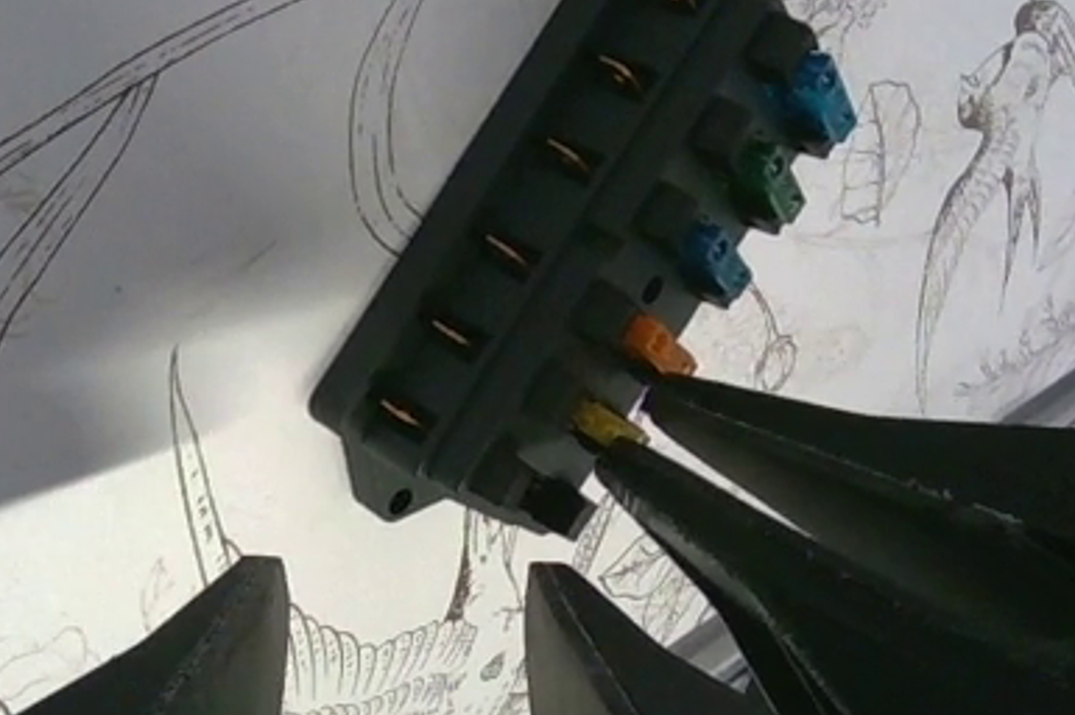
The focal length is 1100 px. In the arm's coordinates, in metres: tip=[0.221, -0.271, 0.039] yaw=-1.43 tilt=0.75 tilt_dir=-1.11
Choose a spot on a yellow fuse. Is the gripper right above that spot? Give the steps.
Yellow fuse: pixel (593, 417)
Spot straight below the gripper: (222, 459)
Gap right in the picture ≈ 0.045 m
Gap up in the picture ≈ 0.006 m
Picture right, in the arm's axes = (cos(yaw), sin(yaw)) = (cos(-1.43), sin(-1.43)) = (0.140, -0.990)
Picture up, in the arm's axes = (-sin(yaw), cos(yaw)) = (0.990, 0.140)
Move = gap right * picture right + gap up * picture up = 0.045 * (0.140, -0.990) + 0.006 * (0.990, 0.140) = (0.012, -0.044) m
New position = tip + move = (0.221, -0.271) + (0.012, -0.044) = (0.233, -0.315) m
Distance to move = sqrt(0.012^2 + (-0.044)^2) = 0.046 m
Lined up (within 0.02 m)? 0.046 >= 0.02, so no
